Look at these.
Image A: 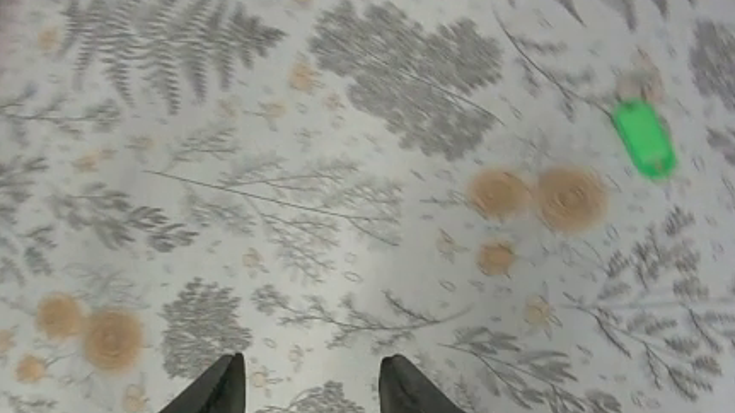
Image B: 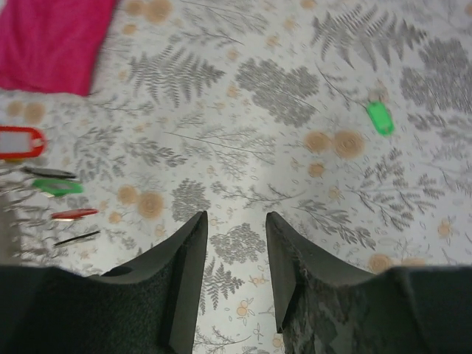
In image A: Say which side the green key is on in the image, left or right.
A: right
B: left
A
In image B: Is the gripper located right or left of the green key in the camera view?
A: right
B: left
B
